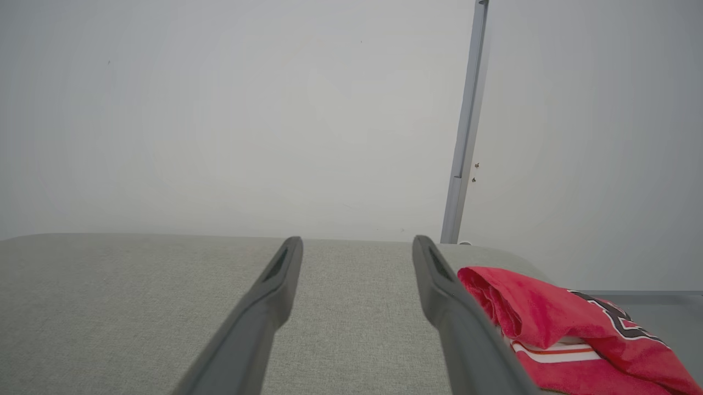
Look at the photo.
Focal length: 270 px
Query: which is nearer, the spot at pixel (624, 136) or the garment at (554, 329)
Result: the garment at (554, 329)
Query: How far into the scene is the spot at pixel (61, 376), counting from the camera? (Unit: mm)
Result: ~236 millimetres
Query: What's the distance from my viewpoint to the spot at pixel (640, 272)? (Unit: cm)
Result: ~80.4 centimetres
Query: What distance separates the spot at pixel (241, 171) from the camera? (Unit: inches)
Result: ~25.4 inches
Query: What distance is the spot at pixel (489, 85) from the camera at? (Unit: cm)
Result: ~63.6 centimetres
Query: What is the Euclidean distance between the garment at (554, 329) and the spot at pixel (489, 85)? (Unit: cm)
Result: ~55.6 centimetres
